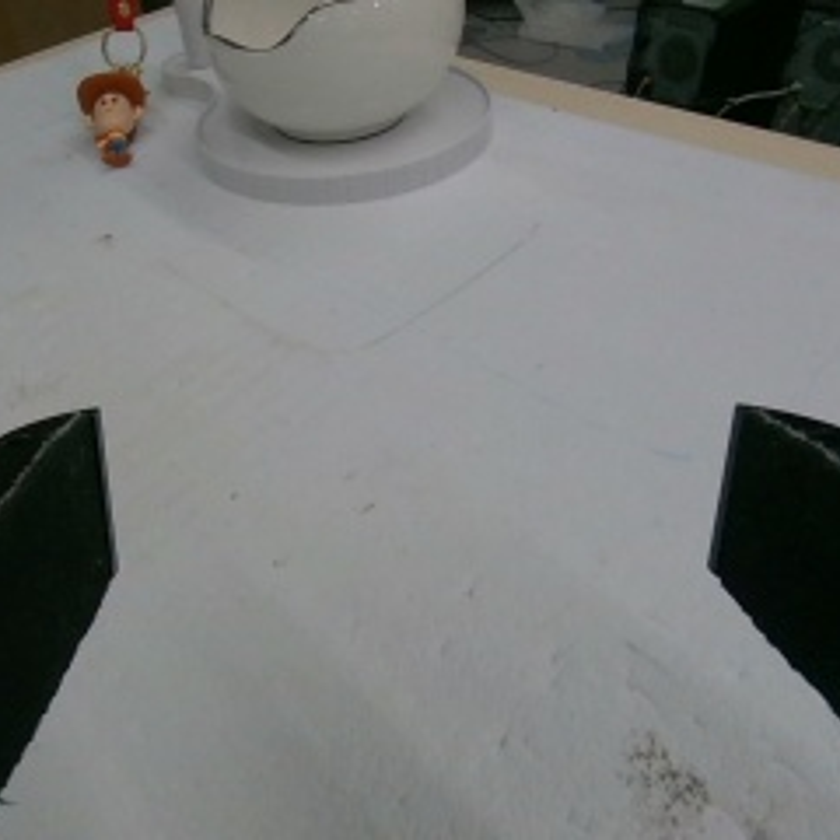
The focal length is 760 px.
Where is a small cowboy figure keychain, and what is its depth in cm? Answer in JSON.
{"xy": [113, 96], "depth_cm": 45.3}
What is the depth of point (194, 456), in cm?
25.8
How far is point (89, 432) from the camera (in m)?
0.10
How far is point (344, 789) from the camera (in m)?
0.17
